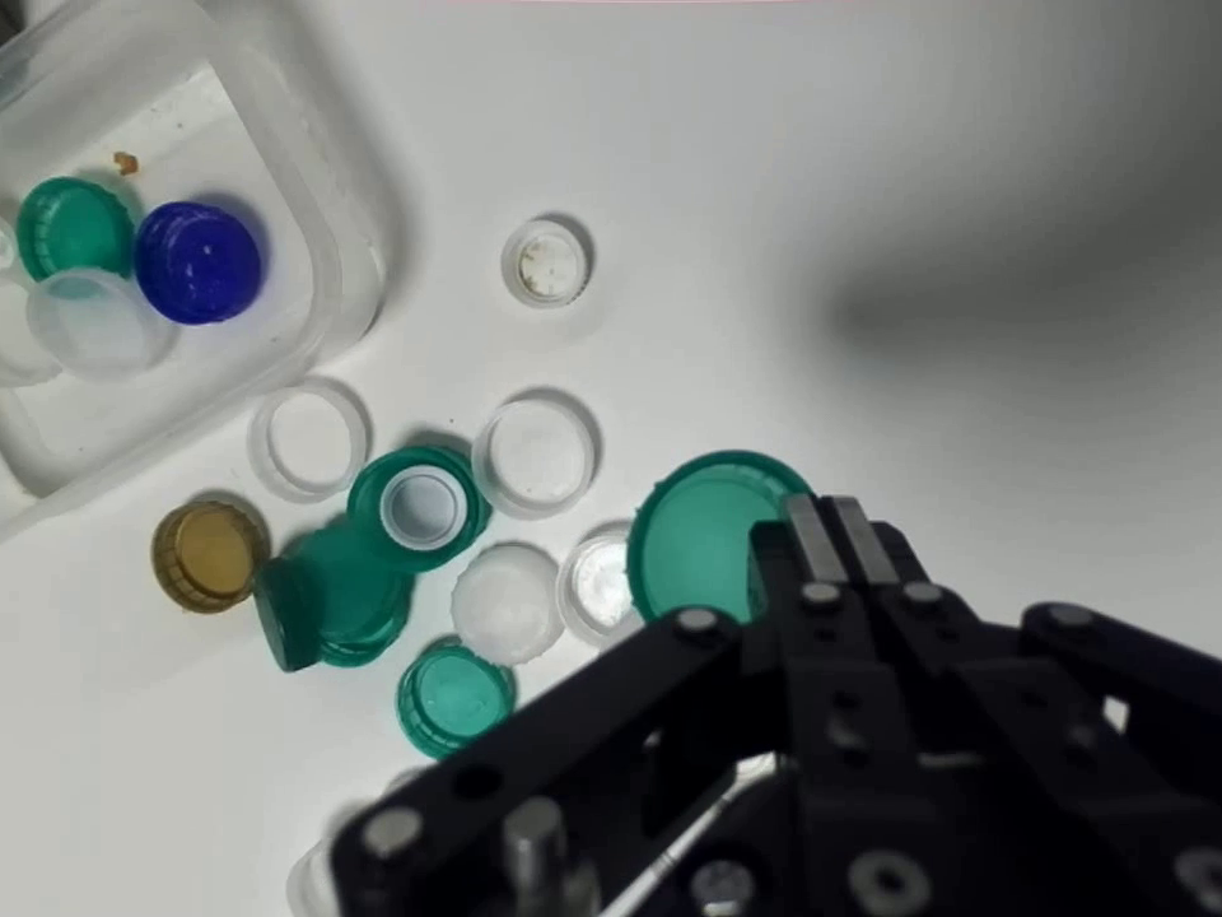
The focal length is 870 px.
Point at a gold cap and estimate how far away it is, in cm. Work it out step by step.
Position in the image: (209, 552)
Edges: (183, 609), (229, 502)
Size in the image = √((229 - 183)² + (609 - 502)²) = 116 px
Physical size ≈ 4.3 cm
Depth = focal length · physical size / size in the image = 870 · 4.3 / 116 = 32.2 cm
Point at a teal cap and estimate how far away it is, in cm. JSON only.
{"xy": [453, 703], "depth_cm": 31.0}
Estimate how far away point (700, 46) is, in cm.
26.9
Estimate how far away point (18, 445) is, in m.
0.33
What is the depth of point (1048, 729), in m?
0.09
